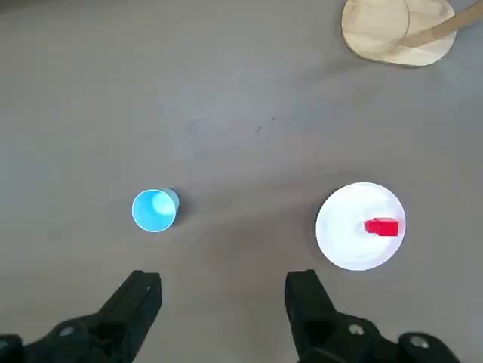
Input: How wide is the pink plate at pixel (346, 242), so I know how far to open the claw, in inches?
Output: approx. 7.4 inches
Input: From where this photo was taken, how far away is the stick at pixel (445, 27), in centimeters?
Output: approx. 52.1 centimeters
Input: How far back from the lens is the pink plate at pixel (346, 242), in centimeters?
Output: approx. 59.9 centimeters
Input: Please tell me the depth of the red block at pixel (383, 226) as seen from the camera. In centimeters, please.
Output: approx. 57.4 centimeters
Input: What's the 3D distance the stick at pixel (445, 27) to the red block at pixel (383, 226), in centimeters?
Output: approx. 37.9 centimeters
